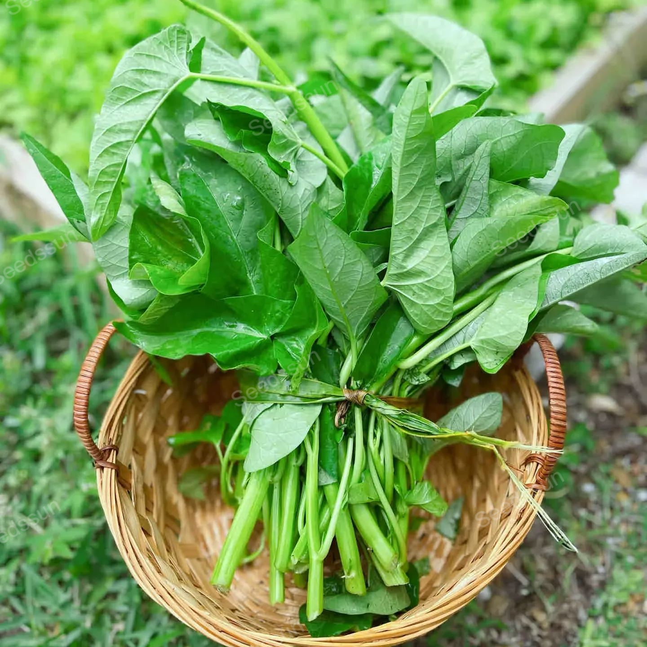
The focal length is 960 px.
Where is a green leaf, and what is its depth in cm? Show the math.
Location: (418, 218)
Edge pixels: (411, 82), (426, 332)
Apparent size = sqrt((426 - 411)^2 + (332 - 82)^2) = 250 px
True size: about 14.5 cm
Depth = focal length * true size / apparent size = 960 * 14.5 / 250 = 55.7 cm
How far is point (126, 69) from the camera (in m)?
0.559
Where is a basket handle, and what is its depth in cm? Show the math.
Location: (553, 408)
Edge pixels: (547, 488), (549, 339)
Apparent size = sqrt((549 - 547)^2 + (488 - 339)^2) = 149 px
True size: about 8.9 cm
Depth = focal length * true size / apparent size = 960 * 8.9 / 149 = 57.3 cm
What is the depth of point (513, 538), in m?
0.562
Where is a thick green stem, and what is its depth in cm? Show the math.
Location: (313, 527)
Edge pixels: (315, 423), (315, 617)
Apparent size = 617 - 423 = 194 px
True size: about 11.8 cm
Depth = focal length * true size / apparent size = 960 * 11.8 / 194 = 58.4 cm
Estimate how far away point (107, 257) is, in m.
0.591
